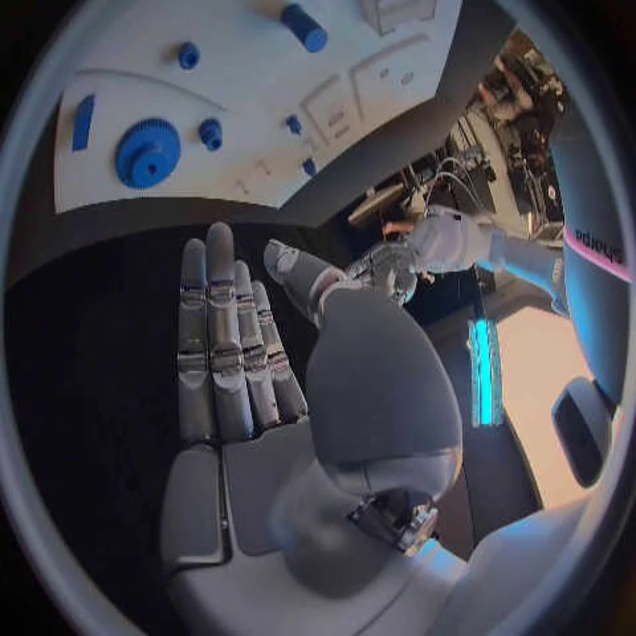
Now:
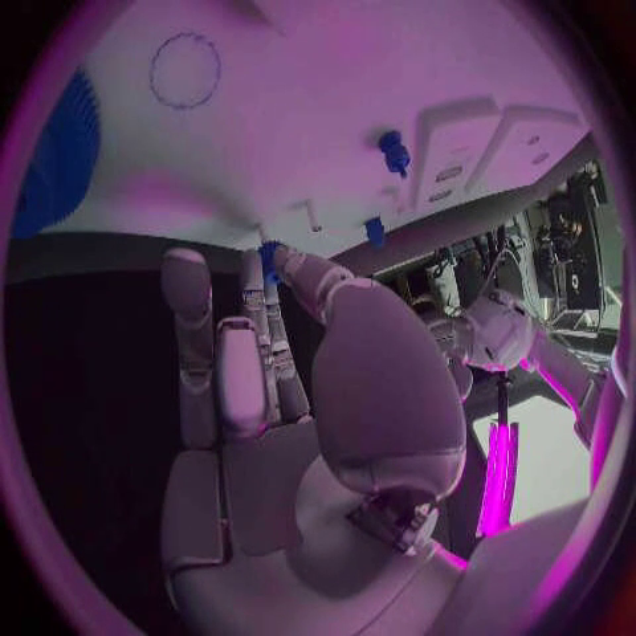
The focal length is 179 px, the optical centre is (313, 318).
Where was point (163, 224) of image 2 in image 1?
[190, 191]
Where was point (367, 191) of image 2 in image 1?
[291, 147]
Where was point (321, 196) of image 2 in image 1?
[265, 158]
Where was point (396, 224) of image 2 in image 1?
[327, 160]
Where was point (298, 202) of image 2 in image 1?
[254, 164]
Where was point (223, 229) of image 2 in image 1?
[218, 189]
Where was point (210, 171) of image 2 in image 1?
[213, 161]
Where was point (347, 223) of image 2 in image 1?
[289, 169]
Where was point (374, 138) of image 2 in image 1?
[281, 124]
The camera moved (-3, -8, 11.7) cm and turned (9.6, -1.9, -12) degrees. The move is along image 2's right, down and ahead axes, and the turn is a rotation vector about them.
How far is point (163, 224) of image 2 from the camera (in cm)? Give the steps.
Match in image 1: (190, 191)
Lens distortion: too large to triangulate
Estimated depth ~ 8.2 cm
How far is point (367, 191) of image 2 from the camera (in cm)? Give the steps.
Match in image 1: (291, 147)
Lens distortion: too large to triangulate
Estimated depth ~ 12.8 cm
